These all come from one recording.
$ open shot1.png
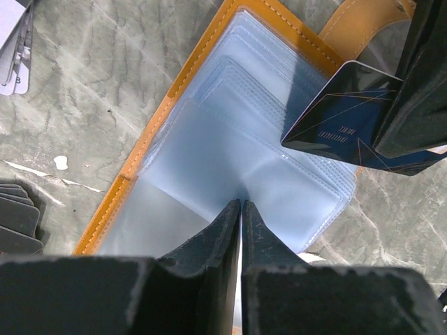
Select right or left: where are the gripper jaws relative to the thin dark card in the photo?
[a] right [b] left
a
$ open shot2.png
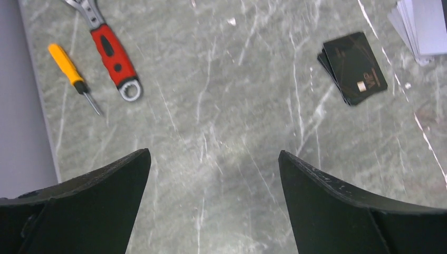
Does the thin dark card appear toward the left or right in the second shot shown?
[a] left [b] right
b
